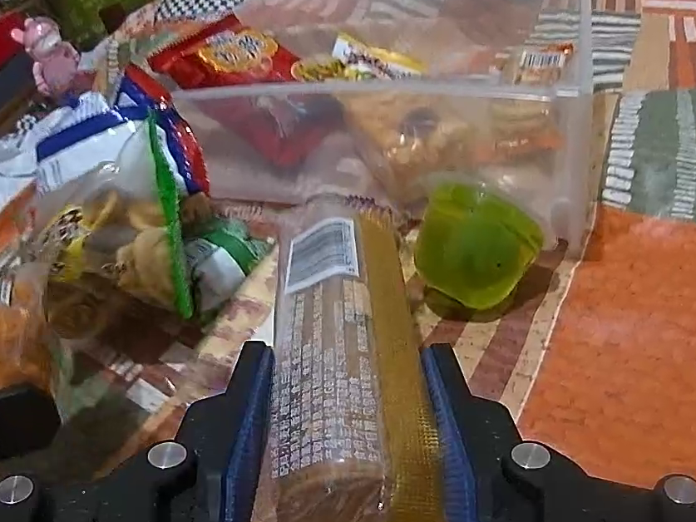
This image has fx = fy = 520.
1. After the green jelly cup and the red snack packet at (230, 52) trade places, the green jelly cup ends up on which side of where it started in the image, right or left?
left
2. Which side of the red snack packet at (230, 52) is the midpoint between the green jelly cup and the red snack packet at (230, 52), left or right?
right
3. If two balls were rolled at equal speed straight from the camera, one to the green jelly cup and one to the red snack packet at (230, 52), which object would be hit later, the green jelly cup or the red snack packet at (230, 52)?
the red snack packet
